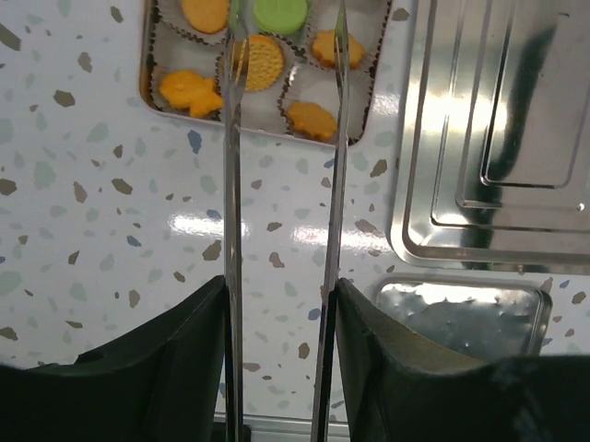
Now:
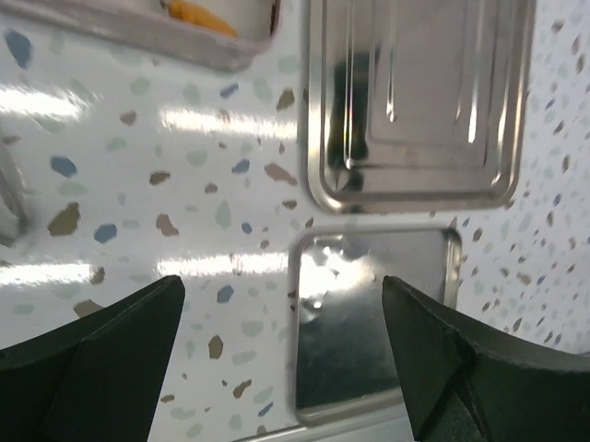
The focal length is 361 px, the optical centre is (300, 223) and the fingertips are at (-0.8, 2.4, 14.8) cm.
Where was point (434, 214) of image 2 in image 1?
[524, 273]
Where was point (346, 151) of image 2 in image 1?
[432, 211]
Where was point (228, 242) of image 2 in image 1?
[320, 277]
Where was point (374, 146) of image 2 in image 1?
[464, 208]
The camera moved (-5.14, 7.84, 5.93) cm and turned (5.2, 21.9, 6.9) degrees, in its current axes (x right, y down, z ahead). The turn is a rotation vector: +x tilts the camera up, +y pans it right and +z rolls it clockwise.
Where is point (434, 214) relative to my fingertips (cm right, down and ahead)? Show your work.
Match in image 1: (524, 273)
Lens distortion: small
Without the rotation = (524, 273) rotated by (-5.2, -21.9, -6.9) degrees = (370, 281)
Shift in y = 281 - 214 = 67 px
Pixels from centre = 281 - 223 = 58 px
Depth = (focal length * move down - pixels from centre * move ahead) / shift = (361 * 7.84 - 58 * 5.93) / 67 = (2830.24 - 343.94) / 67 = 2486.3 / 67 = 37.1 cm
Right of the camera = (x - centre x) * depth / focal length = (434 - 300) * 37.1 / 361 = 13.8 cm
Down from the camera = (y - centre y) * depth / focal length = (214 - 223) * 37.1 / 361 = -0.9 cm
Offset = (right, down, depth) - fingertips = (13.8, -0.9, 37.1) - (-0.8, 2.4, 14.8) = (14.6, -3.3, 22.3) cm
If I closed now, would that point be between the fingertips? no
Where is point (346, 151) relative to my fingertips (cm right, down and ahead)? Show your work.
Match in image 1: (432, 211)
Lens distortion: small
Without the rotation = (432, 211) rotated by (-5.2, -21.9, -6.9) degrees = (288, 237)
Shift in y = 237 - 151 = 86 px
Pixels from centre = 237 - 223 = 14 px
Depth = (focal length * move down - pixels from centre * move ahead) / shift = (361 * 7.84 - 14 * 5.93) / 86 = (2830.24 - 83.02) / 86 = 2747.22 / 86 = 31.9 cm
Right of the camera = (x - centre x) * depth / focal length = (346 - 300) * 31.9 / 361 = 4.1 cm
Down from the camera = (y - centre y) * depth / focal length = (151 - 223) * 31.9 / 361 = -6.4 cm
Offset = (right, down, depth) - fingertips = (4.1, -6.4, 31.9) - (-0.8, 2.4, 14.8) = (4.9, -8.8, 17.1) cm
If I closed now, would that point be between the fingertips? no
